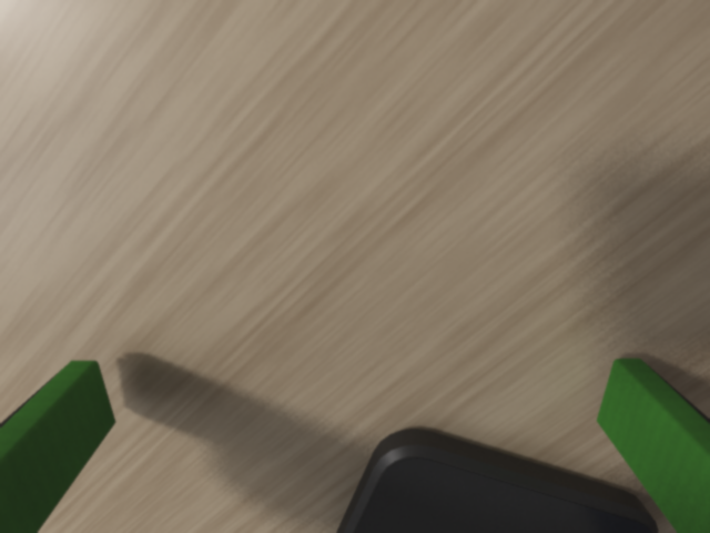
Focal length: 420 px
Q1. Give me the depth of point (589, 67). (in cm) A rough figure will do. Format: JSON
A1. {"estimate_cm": 7}

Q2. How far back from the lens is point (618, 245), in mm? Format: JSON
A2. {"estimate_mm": 81}

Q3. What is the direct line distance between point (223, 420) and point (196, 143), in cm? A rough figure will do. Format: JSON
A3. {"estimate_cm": 6}

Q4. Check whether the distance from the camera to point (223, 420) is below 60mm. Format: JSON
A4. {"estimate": false}

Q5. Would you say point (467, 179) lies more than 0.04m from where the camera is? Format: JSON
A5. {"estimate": true}

